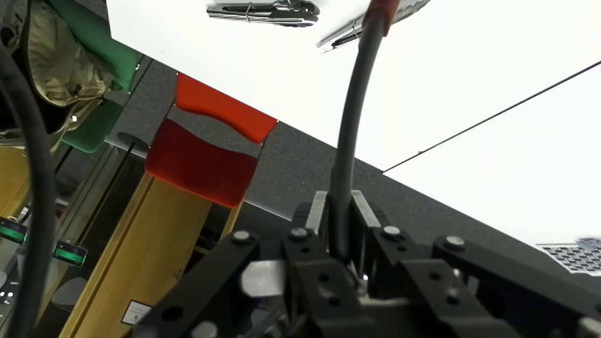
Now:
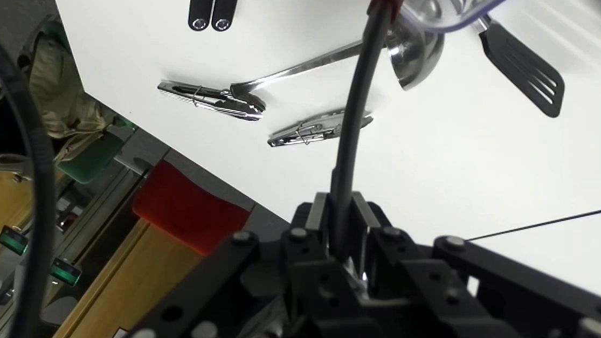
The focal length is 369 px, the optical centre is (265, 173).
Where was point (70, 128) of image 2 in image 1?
[73, 94]
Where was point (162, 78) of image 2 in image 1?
[208, 3]
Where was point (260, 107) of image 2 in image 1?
[315, 11]
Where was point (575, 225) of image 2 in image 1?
[600, 72]
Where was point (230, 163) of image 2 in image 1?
[269, 86]
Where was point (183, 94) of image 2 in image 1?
[235, 12]
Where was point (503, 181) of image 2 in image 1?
[541, 42]
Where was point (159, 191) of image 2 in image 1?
[168, 149]
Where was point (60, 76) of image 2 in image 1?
[56, 41]
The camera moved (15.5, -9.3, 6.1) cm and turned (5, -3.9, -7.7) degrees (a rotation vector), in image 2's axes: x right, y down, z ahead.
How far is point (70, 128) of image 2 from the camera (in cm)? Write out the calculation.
In image 1: (73, 94)
Lens distortion: small
Corrected for the turn = (73, 94) rotated by (-5, 3.9, 7.7) degrees = (116, 107)
Parallax in x = 116 - 70 = 46 px
Pixels from centre = 116 - 265 = -149 px
Depth = (focal length × move right - pixels from centre × move ahead) / parallax = (369 × 15.5 - (-149) × 6.1) / 46 = (5719.5 - (-908.9)) / 46 = 6628.4 / 46 = 144.1 cm
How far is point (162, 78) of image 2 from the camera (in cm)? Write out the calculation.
In image 1: (208, 3)
Lens distortion: small
Corrected for the turn = (208, 3) rotated by (-5, 3.9, 7.7) degrees = (255, 37)
Parallax in x = 255 - 162 = 93 px
Pixels from centre = 255 - 265 = -10 px
Depth = (focal length × move right - pixels from centre × move ahead) / parallax = (369 × 15.5 - (-10) × 6.1) / 93 = (5719.5 - (-61)) / 93 = 5780.5 / 93 = 62.2 cm
